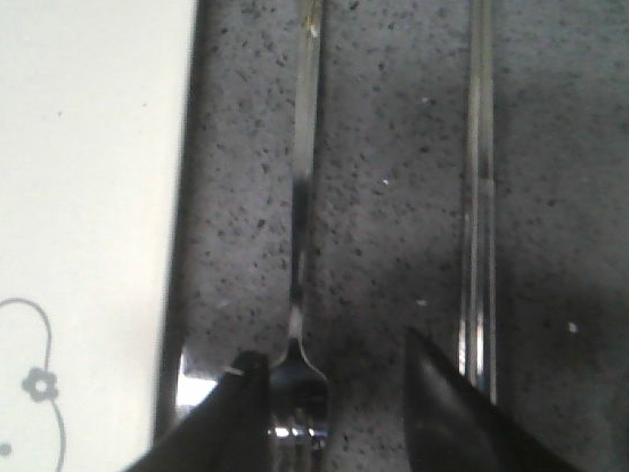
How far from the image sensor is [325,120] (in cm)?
19.7

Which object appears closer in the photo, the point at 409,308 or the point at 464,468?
the point at 464,468

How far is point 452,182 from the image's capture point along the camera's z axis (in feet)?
0.64

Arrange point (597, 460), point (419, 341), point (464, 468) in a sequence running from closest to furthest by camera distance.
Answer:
point (464, 468) < point (419, 341) < point (597, 460)

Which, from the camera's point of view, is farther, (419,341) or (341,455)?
(341,455)

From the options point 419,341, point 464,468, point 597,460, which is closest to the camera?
point 464,468

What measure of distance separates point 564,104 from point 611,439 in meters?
0.12

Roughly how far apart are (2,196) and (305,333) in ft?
0.37

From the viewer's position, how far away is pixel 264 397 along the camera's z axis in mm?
109

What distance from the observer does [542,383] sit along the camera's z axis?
19.2 centimetres

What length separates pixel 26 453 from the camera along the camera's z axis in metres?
0.19

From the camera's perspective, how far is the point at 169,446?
0.261 feet

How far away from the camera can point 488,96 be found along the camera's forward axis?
7.71 inches

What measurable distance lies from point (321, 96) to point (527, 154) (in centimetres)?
7.5

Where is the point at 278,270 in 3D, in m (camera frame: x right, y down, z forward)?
(-0.012, 0.012, 0.194)

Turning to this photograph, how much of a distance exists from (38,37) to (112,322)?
10.0 centimetres

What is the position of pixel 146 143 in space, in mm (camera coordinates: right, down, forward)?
(-57, -32, 194)

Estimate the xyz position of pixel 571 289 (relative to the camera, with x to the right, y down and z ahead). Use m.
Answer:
(0.089, 0.018, 0.193)

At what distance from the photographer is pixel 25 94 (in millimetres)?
195

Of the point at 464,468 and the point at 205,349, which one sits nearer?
the point at 464,468

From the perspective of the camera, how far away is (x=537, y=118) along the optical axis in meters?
0.20

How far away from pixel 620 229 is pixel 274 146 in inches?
4.89

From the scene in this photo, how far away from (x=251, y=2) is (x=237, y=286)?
3.92 inches
